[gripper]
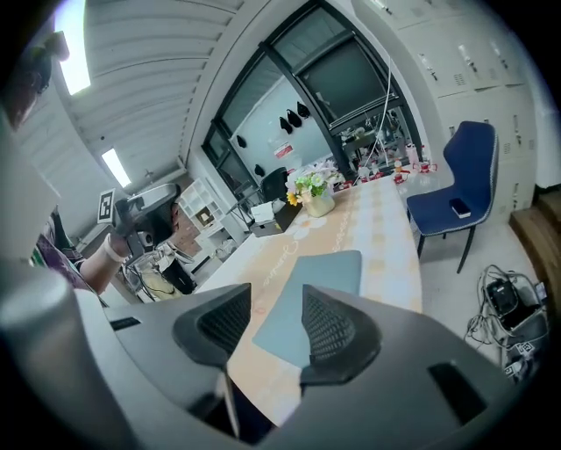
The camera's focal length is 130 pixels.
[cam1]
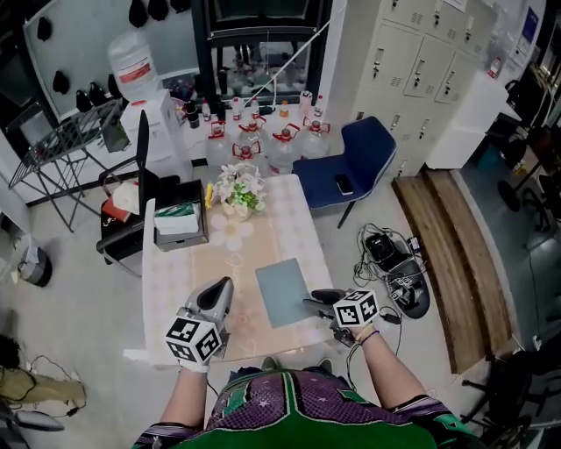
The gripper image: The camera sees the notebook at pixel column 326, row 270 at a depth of 25.8 centimeters.
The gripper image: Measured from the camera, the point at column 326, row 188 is 42.8 centimeters away.
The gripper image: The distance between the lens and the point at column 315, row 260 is 29.8 centimeters.
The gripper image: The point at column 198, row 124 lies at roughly 210.2 centimeters from the camera.
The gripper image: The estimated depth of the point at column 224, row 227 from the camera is 334.8 centimeters.
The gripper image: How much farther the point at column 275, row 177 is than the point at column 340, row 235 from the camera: 64.2 centimeters.
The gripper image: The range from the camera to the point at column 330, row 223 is 41.1 centimeters.
